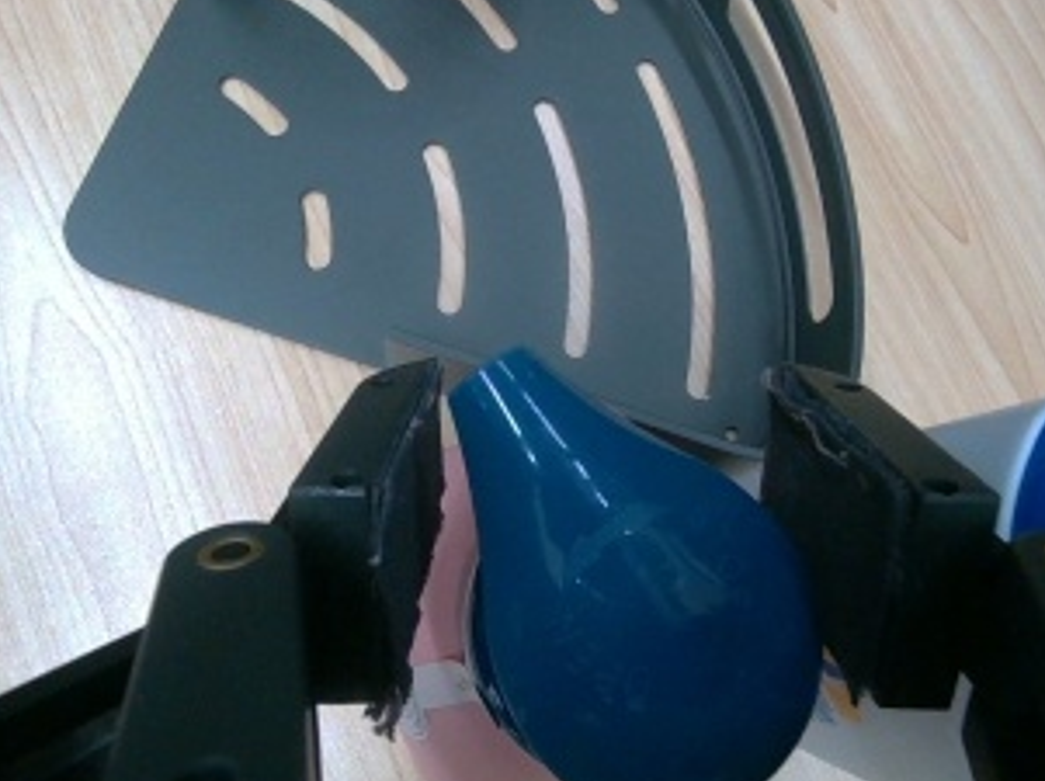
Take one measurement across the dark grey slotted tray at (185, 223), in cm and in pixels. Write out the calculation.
True size ≈ 22.6 cm
Edges: (71, 211), (848, 211)
Size in pixels = 848 − 71 = 777 px
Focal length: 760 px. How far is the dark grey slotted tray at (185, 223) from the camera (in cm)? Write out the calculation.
Depth = focal length × true size / size in pixels = 760 × 22.6 / 777 = 22.1 cm
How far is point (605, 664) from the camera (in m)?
0.075
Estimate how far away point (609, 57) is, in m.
0.258
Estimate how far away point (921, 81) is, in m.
0.278
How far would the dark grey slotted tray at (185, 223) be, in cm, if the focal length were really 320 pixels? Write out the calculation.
Depth = focal length × true size / size in pixels = 320 × 22.6 / 777 = 9.3 cm
